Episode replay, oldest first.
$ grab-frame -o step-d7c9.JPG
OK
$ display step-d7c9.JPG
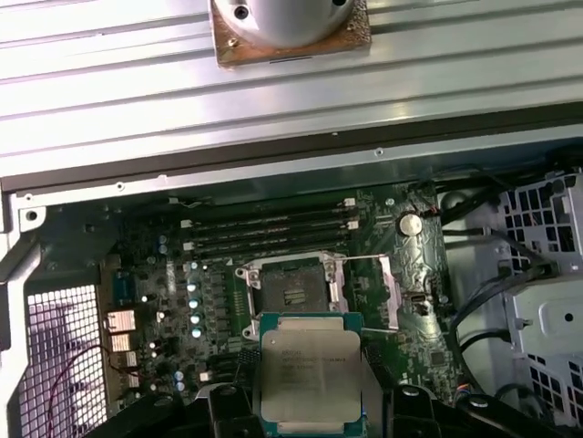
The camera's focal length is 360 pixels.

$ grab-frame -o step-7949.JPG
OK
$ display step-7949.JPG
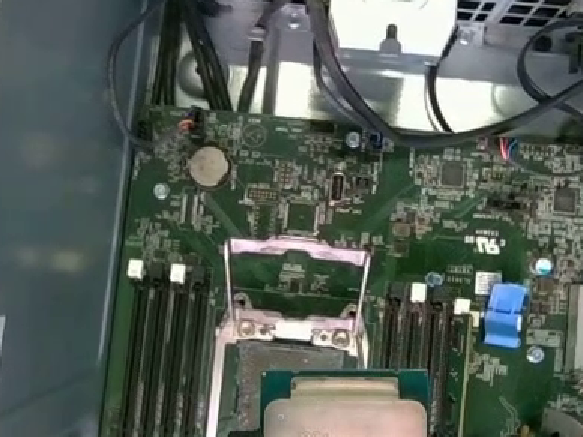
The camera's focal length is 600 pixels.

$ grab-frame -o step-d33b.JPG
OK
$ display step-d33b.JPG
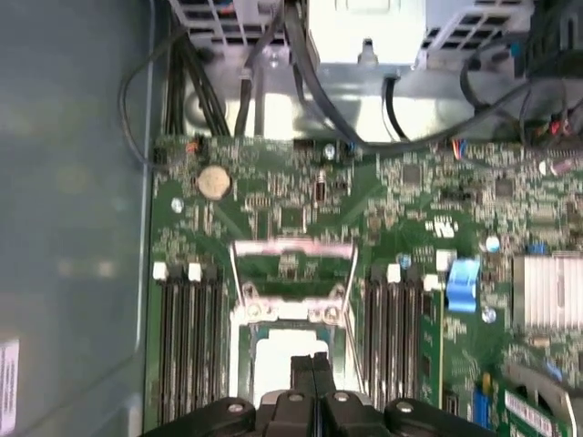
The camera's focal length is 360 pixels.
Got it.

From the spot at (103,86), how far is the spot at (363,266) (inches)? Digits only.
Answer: 6.7
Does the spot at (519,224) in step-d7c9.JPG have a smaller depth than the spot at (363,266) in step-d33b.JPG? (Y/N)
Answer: N
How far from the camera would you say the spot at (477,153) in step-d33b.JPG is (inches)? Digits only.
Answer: 8.9
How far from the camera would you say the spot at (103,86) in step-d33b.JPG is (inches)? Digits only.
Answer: 6.7
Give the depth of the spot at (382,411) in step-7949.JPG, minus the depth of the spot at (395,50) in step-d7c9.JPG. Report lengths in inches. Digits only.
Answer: -8.3
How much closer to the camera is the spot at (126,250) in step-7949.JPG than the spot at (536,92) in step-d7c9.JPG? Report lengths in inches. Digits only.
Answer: 2.0
